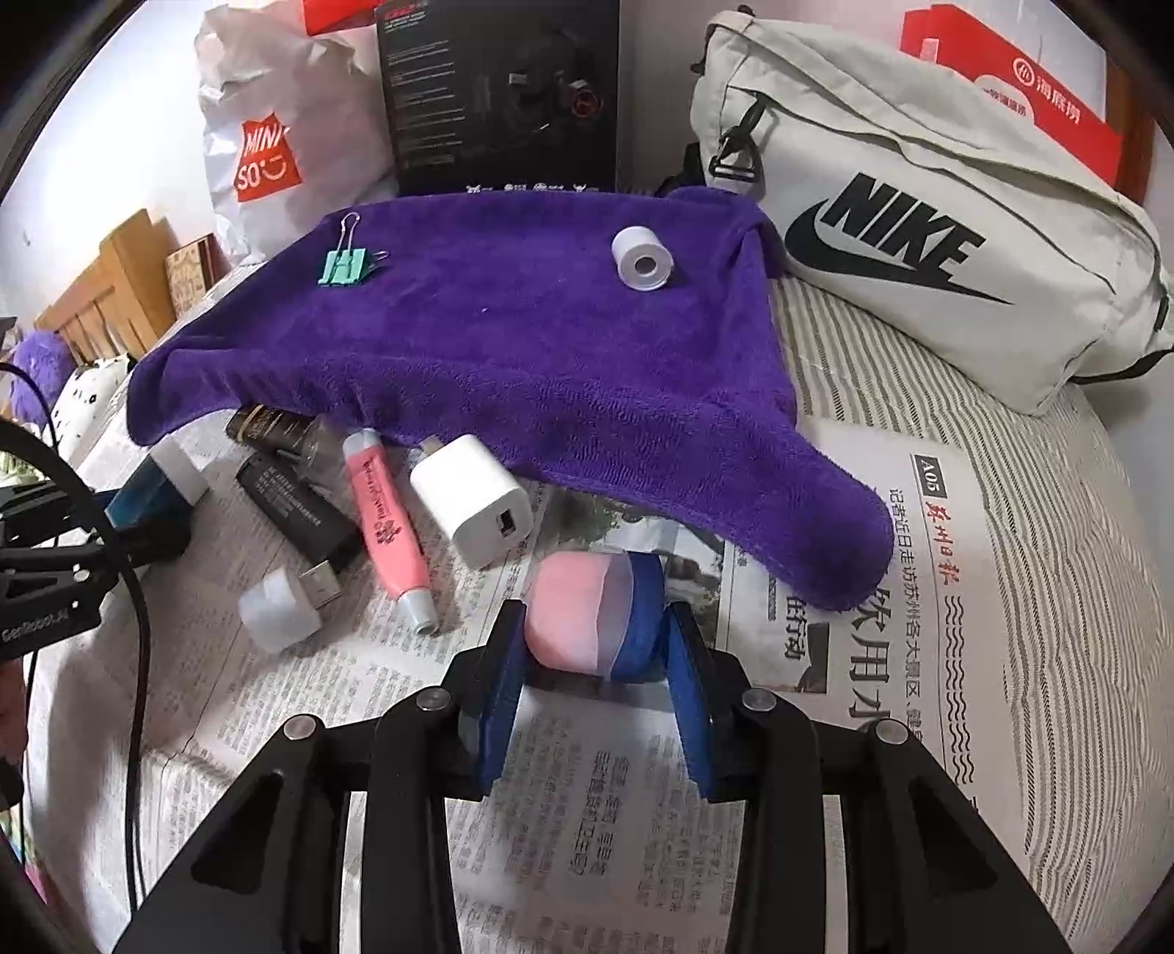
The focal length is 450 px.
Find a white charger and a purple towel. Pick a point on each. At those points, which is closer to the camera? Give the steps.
White charger: at (470, 494), depth ≈ 12.2 cm
Purple towel: at (495, 323), depth ≈ 20.8 cm
Comparison: 12.2 < 20.8
Closer: white charger
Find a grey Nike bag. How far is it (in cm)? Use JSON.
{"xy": [910, 197], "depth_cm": 15.8}
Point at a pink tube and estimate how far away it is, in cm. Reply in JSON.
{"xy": [385, 525], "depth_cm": 13.3}
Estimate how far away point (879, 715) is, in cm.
10.4
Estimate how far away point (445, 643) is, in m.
0.123
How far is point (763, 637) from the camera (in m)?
0.122
